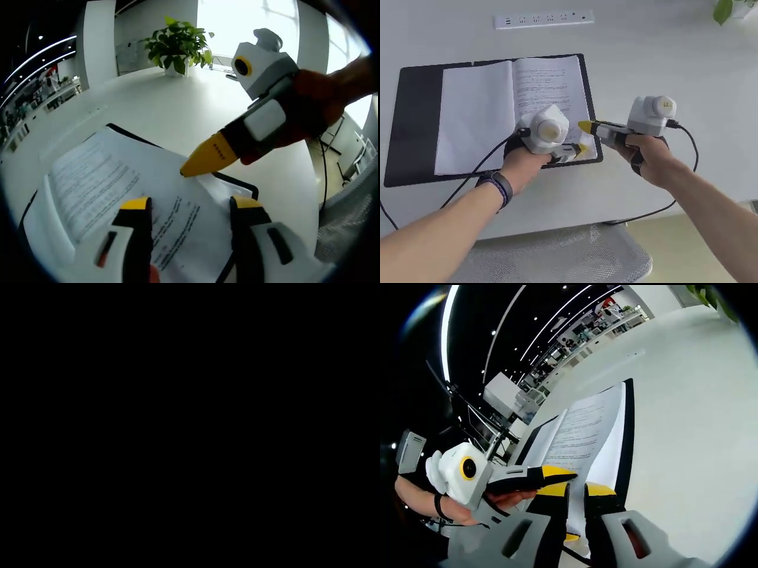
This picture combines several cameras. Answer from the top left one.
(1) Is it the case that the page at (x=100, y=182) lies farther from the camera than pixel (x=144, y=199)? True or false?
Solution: True.
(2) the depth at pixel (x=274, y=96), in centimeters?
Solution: 8.0 cm.
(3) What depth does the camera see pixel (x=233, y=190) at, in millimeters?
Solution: 129 mm.
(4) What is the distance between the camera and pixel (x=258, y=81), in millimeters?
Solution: 112 mm.
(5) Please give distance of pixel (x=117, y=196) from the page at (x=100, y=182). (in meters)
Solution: 0.036 m.
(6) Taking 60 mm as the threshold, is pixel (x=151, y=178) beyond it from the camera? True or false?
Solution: True.
